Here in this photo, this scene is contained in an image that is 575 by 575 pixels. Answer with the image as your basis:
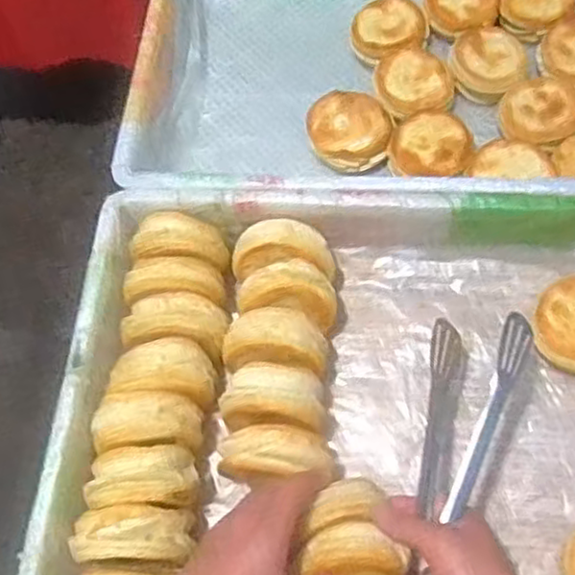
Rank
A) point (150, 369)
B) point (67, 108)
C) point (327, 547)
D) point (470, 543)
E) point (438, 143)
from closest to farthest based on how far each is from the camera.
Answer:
point (470, 543)
point (327, 547)
point (150, 369)
point (438, 143)
point (67, 108)

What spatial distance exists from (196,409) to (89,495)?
0.381ft

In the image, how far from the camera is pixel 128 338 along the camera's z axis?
0.709 m

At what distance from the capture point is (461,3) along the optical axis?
2.879 feet

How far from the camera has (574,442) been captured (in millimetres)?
695

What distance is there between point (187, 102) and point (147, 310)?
316 mm

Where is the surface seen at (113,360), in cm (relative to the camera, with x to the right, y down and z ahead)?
(-16.9, 7.0, 71.6)

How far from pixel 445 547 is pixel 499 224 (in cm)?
31.5

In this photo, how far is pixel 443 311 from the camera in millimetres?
751

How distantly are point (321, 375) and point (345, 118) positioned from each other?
319mm

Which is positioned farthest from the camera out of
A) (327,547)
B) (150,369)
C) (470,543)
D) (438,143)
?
(438,143)

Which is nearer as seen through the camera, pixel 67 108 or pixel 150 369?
pixel 150 369

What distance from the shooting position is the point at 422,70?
844 mm

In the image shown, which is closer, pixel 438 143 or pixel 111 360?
pixel 111 360

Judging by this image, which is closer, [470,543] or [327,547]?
[470,543]

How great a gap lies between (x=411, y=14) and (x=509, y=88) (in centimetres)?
16.9

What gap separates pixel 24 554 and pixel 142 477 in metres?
0.106

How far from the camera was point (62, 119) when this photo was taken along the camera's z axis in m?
1.950

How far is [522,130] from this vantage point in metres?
0.791

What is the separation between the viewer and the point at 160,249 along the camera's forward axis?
2.369ft

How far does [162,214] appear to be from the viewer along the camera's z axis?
0.725 metres

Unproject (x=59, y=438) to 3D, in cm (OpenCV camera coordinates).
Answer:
(-19.9, 13.0, 65.0)

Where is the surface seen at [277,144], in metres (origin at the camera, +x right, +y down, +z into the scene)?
(-0.012, -0.182, 0.879)
